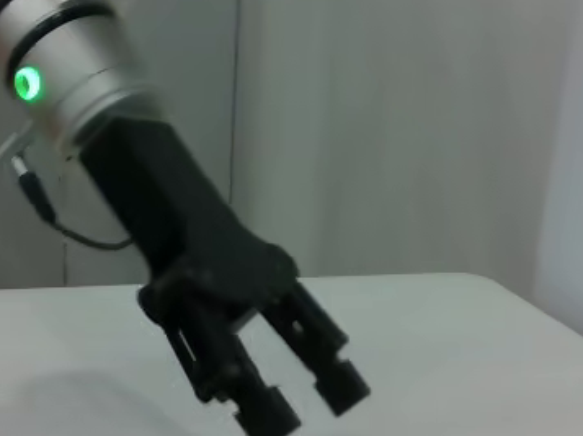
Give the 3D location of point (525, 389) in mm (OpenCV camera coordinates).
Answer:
(158, 116, 676)

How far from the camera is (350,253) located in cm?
129.5

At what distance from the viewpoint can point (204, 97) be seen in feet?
5.649

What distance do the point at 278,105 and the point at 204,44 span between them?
0.746 ft

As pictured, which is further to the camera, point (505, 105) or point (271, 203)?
point (271, 203)

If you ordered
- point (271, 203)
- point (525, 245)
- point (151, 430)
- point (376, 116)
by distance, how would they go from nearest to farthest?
point (151, 430)
point (525, 245)
point (376, 116)
point (271, 203)

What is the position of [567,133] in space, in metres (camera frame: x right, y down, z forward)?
(0.233, -0.072, 0.850)

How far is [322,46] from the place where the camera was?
1.361 metres

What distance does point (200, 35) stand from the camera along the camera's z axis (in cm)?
168.4

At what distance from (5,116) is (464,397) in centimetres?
118.3

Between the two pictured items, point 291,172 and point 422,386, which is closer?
point 422,386

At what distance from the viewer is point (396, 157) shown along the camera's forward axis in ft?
3.801

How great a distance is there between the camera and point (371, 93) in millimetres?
1216

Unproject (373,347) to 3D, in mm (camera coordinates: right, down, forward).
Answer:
(59, 94, 722)

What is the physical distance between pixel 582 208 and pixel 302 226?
67.1cm

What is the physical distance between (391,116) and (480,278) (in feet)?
1.061

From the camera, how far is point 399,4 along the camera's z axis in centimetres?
114.2

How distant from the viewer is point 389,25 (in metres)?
1.166

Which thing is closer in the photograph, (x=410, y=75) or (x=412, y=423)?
(x=412, y=423)

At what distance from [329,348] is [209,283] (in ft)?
0.236

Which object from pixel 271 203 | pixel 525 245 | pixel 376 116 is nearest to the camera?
pixel 525 245

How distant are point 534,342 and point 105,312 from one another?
327 millimetres

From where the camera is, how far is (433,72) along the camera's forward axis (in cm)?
106.7
